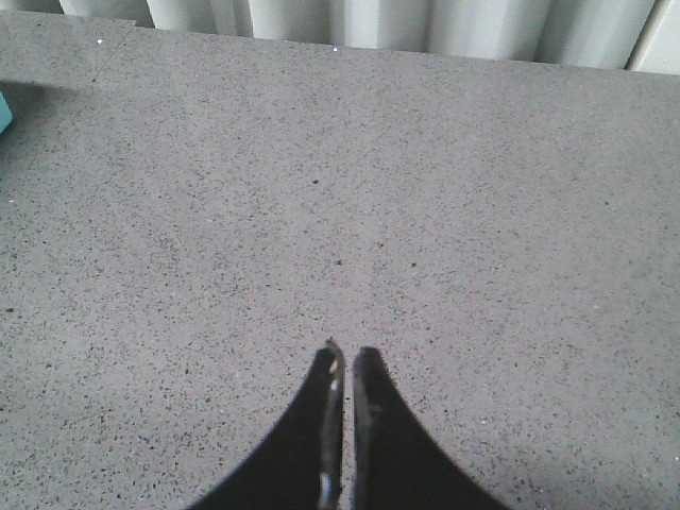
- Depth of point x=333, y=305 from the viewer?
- 39.4 centimeters
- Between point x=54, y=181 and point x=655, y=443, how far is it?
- 51.4 centimeters
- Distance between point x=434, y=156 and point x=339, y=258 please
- 14.6 centimeters
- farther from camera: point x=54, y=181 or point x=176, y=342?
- point x=54, y=181
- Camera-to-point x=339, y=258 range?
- 42.0 centimeters
